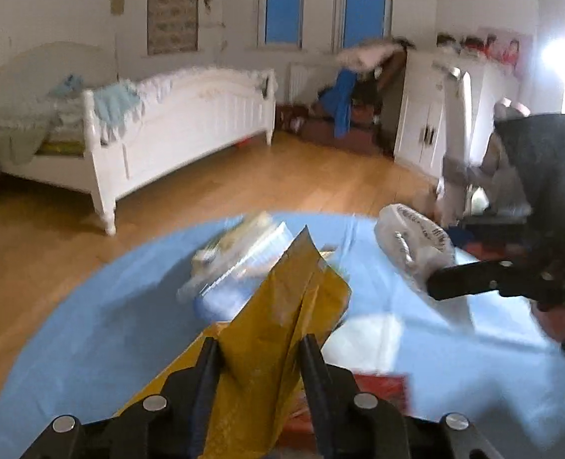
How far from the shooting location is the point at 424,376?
0.220 metres

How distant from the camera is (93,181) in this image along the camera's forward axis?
123.2cm

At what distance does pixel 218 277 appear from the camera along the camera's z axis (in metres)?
0.256

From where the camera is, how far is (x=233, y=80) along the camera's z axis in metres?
2.084

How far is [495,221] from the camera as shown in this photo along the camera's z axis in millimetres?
194

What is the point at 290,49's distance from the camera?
11.012 feet

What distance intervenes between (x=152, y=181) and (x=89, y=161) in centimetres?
78.6

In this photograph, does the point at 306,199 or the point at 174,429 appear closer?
the point at 174,429

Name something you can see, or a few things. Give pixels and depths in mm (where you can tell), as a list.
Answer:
- round blue table (78, 346): 199 mm
- white bed (178, 116): 1665 mm
- crumpled yellow wrapper (283, 316): 106 mm
- white bag (417, 241): 172 mm
- red packet (387, 386)

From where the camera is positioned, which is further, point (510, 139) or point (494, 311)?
point (494, 311)

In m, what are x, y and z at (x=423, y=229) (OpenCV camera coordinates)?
(0.086, -0.002, 0.174)

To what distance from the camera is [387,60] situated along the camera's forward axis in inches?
96.48

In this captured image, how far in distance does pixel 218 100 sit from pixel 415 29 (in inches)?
94.46

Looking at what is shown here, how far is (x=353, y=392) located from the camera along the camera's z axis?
0.257 ft

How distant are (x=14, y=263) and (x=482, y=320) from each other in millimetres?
1797

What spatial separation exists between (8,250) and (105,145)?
863 mm

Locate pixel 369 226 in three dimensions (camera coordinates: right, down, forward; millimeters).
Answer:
(116, -6, 401)

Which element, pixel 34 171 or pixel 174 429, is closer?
pixel 174 429
